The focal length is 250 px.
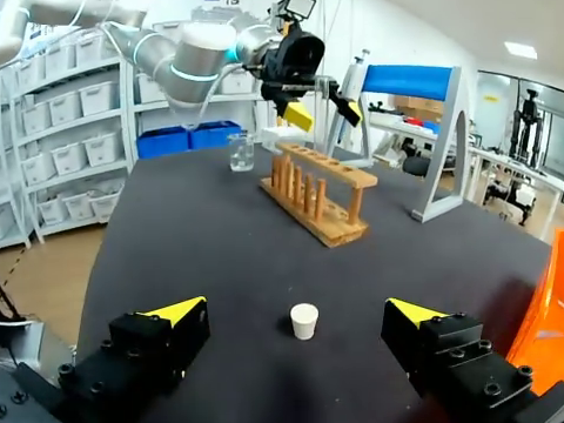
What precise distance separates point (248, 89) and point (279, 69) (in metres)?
1.677

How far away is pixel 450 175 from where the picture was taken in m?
3.183

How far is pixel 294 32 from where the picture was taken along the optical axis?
0.300 m

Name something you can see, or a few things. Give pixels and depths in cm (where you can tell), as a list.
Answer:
- glass beaker (242, 152)
- rack (322, 189): 31.9 cm
- stopper (303, 319): 17.4 cm

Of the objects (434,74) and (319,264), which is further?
(434,74)

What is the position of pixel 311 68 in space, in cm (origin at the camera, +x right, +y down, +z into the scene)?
(4.4, -22.6, 34.5)

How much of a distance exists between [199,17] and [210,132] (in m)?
1.308

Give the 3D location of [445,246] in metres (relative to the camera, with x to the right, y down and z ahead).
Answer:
(0.232, 0.049, 0.295)

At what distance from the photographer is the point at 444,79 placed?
1.008ft

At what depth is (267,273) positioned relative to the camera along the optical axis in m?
0.261

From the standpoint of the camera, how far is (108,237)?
0.311 m

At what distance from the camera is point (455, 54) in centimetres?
325.5

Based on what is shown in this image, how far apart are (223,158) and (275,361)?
0.633 m

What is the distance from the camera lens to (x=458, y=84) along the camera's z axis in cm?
28.0

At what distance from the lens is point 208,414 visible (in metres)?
0.120

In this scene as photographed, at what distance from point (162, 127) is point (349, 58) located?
7.659ft

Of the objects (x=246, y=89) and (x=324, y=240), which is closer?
(x=324, y=240)

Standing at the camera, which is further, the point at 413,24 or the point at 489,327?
the point at 413,24
